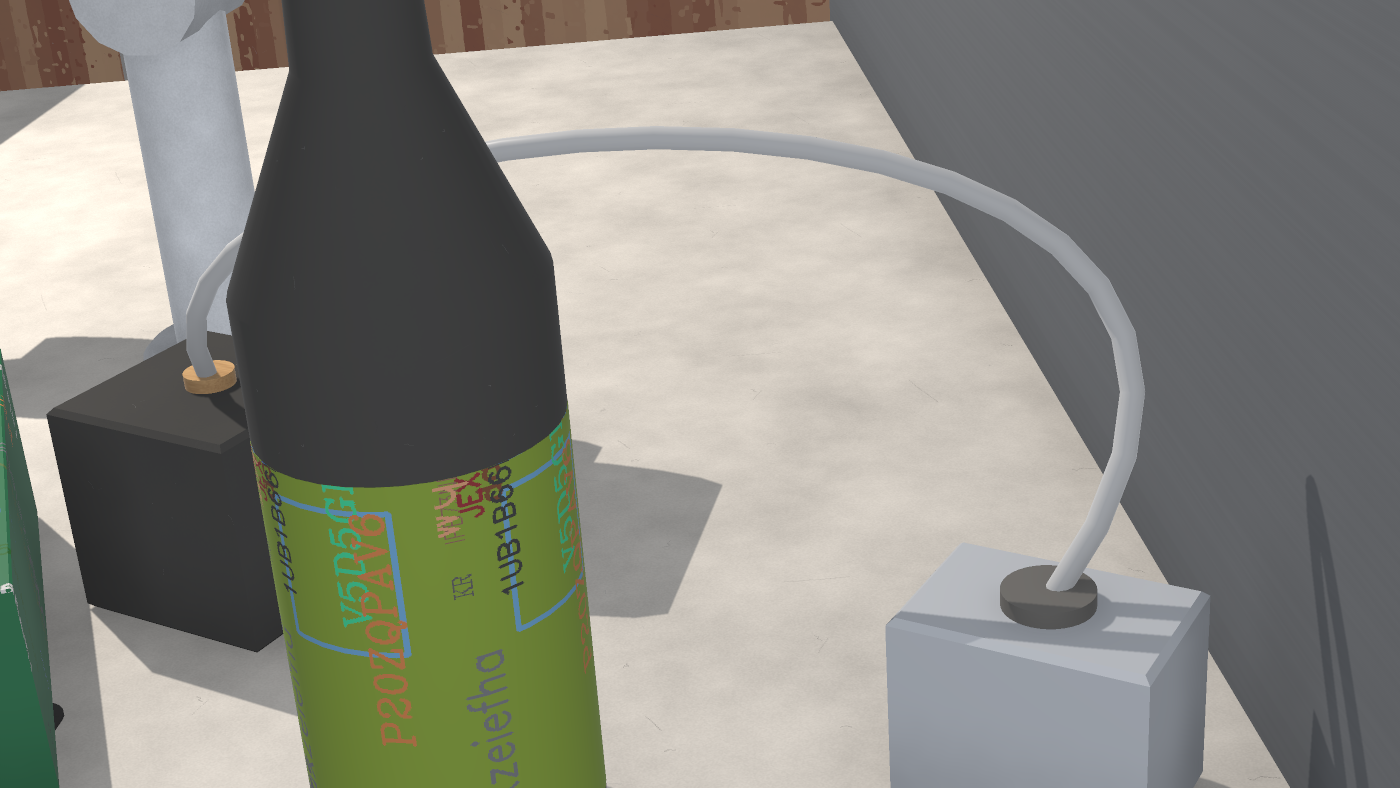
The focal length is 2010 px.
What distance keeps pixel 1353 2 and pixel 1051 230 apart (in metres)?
0.11

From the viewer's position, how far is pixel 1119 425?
55.1 centimetres

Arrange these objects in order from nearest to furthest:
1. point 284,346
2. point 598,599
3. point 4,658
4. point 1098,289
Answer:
point 284,346
point 1098,289
point 4,658
point 598,599

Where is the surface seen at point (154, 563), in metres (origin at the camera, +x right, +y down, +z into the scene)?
(-0.186, 0.058, 0.688)

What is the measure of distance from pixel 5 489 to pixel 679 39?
2.741 ft

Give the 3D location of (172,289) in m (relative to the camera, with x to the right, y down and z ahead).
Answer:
(-0.218, -0.043, 0.831)

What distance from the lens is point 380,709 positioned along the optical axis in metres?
0.48

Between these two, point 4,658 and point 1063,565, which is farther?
point 4,658

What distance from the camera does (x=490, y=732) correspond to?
48.1cm

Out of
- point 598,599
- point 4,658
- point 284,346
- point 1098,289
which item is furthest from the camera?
point 598,599

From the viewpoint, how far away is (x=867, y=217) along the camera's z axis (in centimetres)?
104.1

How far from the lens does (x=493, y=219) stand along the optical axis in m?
0.45

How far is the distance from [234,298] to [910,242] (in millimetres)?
590

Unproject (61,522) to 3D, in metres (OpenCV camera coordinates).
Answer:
(-0.248, 0.050, 0.781)

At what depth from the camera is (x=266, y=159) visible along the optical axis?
45.1 cm

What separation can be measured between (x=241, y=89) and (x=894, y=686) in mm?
922

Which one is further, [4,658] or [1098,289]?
[4,658]

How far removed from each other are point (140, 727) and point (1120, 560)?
0.33m

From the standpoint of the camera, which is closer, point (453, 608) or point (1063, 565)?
point (453, 608)

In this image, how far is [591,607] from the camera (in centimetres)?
69.5

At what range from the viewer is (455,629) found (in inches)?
18.39

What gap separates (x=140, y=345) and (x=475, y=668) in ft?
1.72

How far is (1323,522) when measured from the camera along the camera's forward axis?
528 millimetres
